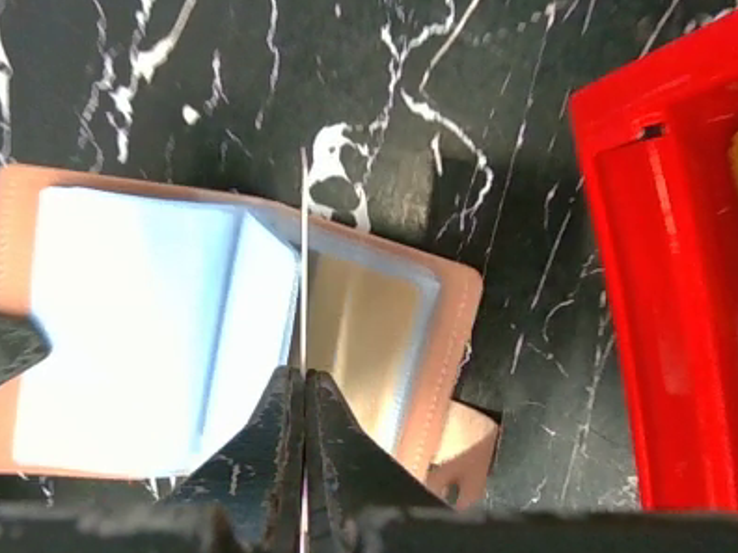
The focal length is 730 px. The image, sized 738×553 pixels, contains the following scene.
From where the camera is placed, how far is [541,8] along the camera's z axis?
0.658 ft

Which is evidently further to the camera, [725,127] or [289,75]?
[289,75]

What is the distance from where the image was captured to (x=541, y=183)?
8.10 inches

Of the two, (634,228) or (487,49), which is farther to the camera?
(487,49)

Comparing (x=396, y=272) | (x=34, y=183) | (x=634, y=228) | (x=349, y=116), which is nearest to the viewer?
(x=396, y=272)

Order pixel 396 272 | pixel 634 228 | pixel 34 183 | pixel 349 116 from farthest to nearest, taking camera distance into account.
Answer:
pixel 349 116
pixel 34 183
pixel 634 228
pixel 396 272

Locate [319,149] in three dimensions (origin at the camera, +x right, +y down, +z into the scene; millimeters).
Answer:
(-16, -40, 232)

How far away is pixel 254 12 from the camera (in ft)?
0.774

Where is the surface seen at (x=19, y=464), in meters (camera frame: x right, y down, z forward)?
(-0.113, 0.061, 0.226)

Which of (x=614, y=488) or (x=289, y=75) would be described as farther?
(x=289, y=75)

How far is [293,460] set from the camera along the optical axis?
9.6 cm

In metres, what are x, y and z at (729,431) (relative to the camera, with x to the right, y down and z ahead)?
(0.075, 0.032, 0.156)

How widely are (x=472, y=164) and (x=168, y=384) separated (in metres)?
0.112

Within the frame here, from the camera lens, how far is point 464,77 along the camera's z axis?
0.693 feet

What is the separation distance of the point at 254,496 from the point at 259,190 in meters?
0.170

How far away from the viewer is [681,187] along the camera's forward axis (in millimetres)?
150

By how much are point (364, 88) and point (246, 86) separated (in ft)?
0.140

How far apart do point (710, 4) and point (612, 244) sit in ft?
0.223

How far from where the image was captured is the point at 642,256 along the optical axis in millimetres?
163

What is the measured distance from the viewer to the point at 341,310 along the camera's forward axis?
14.1 cm

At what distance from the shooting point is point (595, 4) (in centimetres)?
19.5

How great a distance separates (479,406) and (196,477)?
0.468ft

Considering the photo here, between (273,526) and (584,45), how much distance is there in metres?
0.165
